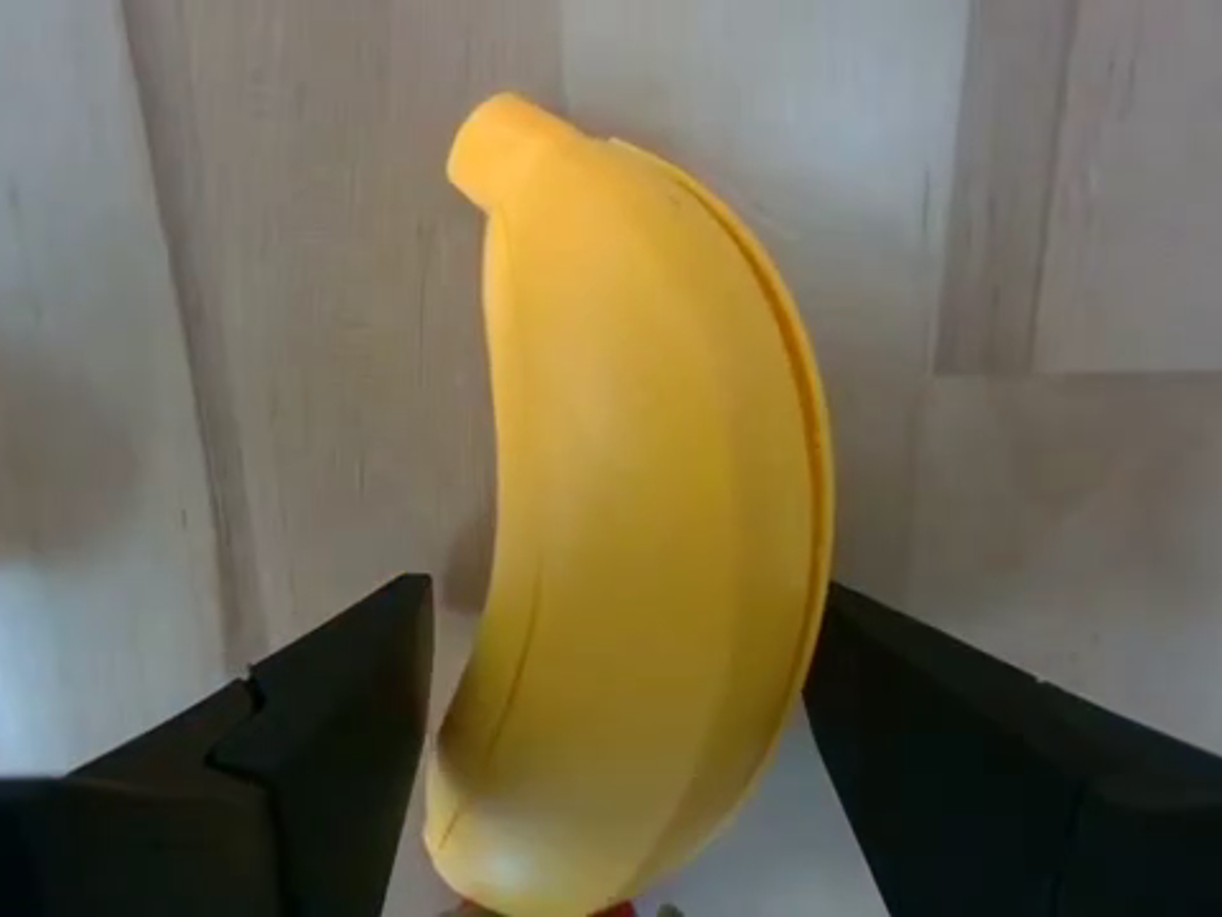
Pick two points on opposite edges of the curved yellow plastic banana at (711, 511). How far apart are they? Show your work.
True span ≈ 3.4 cm
Opposite edges: (497, 505), (833, 515)
Span in the image = sqrt((833 - 497)^2 + (515 - 505)^2) = 336 px
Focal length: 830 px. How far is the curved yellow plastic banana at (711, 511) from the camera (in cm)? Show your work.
Depth = focal length * true span / span in the image = 830 * 3.4 / 336 = 8.4 cm
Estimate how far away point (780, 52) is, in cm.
8.7
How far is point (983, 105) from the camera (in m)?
0.087
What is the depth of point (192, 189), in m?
0.096
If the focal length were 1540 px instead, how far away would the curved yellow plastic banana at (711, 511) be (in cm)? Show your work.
Depth = focal length * true span / span in the image = 1540 * 3.4 / 336 = 15.6 cm
